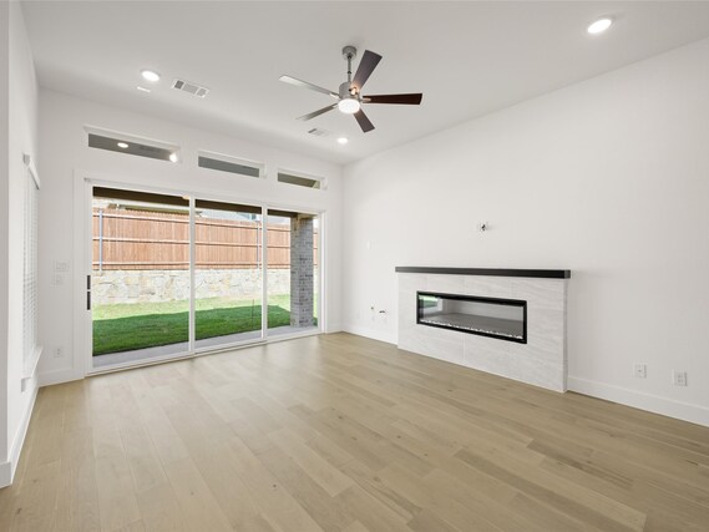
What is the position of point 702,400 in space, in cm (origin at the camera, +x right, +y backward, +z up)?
(287, -274, -111)

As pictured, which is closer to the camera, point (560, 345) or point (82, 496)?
point (82, 496)

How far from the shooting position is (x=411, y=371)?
3904 millimetres

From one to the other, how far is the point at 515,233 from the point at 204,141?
4.26 meters

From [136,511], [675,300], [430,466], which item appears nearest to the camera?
[136,511]

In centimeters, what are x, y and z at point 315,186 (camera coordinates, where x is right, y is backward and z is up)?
(-72, -599, 147)

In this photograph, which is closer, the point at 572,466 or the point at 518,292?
the point at 572,466

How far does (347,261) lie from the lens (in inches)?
242

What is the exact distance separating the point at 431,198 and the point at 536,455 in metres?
3.39

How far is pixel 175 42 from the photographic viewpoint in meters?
2.73

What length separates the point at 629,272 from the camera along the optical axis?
10.1ft

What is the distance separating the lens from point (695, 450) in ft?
7.66

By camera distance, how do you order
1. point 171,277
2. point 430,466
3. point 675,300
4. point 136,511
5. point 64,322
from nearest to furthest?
point 136,511 < point 430,466 < point 675,300 < point 64,322 < point 171,277

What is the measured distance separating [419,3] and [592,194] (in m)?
2.45

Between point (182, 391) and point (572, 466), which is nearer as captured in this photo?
point (572, 466)

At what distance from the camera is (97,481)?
1904mm

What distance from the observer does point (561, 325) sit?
3.37m

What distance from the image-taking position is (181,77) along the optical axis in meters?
3.25

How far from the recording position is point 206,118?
4161mm

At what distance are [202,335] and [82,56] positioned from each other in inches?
150

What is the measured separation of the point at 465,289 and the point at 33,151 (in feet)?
15.6

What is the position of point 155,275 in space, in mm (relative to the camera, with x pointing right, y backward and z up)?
(-2670, -4299, -133)

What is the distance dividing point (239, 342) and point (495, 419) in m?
3.63
